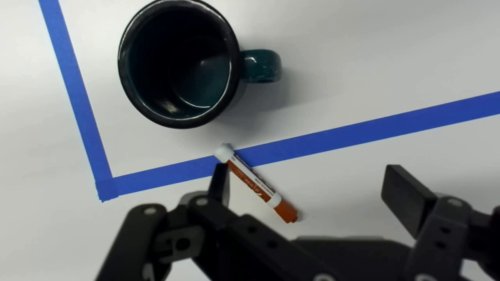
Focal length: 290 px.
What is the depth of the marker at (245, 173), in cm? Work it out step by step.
Real size ≈ 12.4 cm
Endpoints: (218, 147), (295, 221)
Apparent size = √((295 − 218)² + (221 − 147)²) = 107 px
Distance = focal length × real size ÷ apparent size = 290 × 12.4 ÷ 107 = 33.6 cm
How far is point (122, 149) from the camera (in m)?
0.346
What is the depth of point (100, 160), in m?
0.352
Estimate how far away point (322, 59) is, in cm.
30.7
